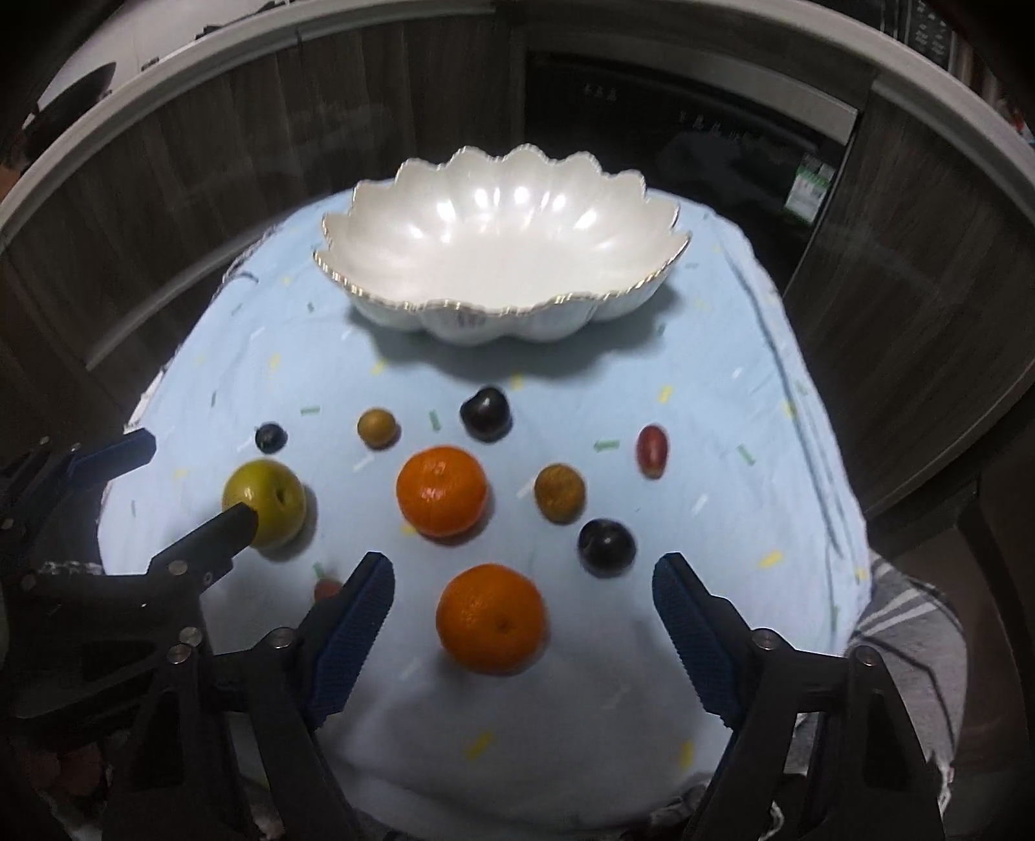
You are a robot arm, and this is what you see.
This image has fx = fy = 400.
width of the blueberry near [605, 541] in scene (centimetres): 3
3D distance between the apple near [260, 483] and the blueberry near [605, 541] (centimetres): 17
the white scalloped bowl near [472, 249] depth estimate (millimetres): 324
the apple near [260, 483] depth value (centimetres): 16
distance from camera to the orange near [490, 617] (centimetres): 14
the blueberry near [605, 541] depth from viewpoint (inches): 7
